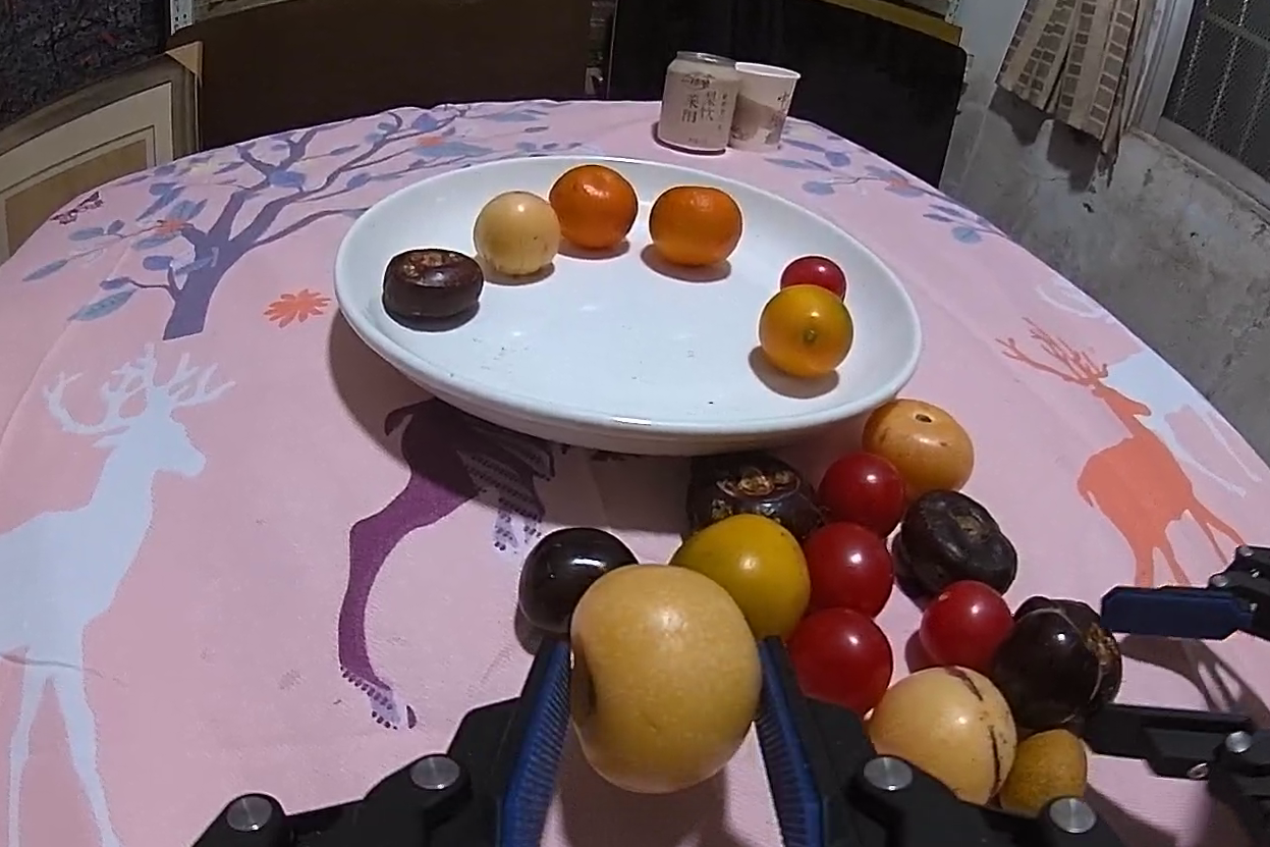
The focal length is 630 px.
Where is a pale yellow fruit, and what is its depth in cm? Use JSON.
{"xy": [666, 679], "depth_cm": 10.0}
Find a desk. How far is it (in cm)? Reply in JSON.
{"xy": [160, 748], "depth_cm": 11.4}
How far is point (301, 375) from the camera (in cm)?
21.8
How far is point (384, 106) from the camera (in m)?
1.000
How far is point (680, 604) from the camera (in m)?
0.109
